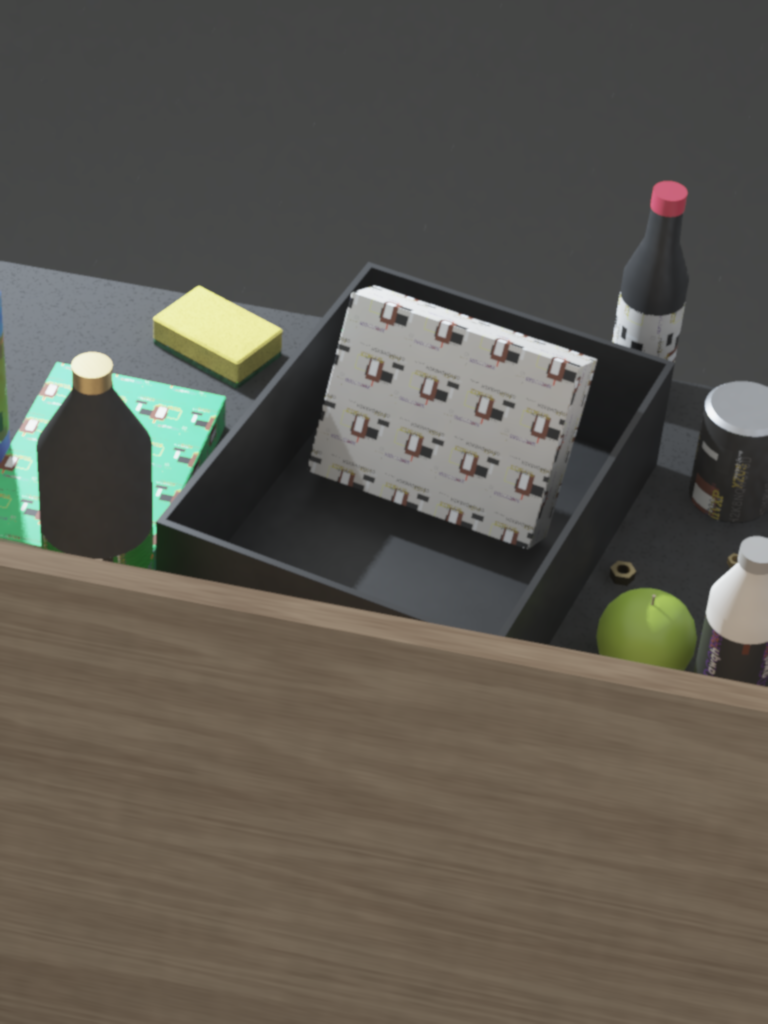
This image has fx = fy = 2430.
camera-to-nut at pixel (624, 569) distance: 2.12 m
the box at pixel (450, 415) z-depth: 2.09 m
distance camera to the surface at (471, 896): 1.57 m
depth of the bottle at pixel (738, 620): 1.90 m
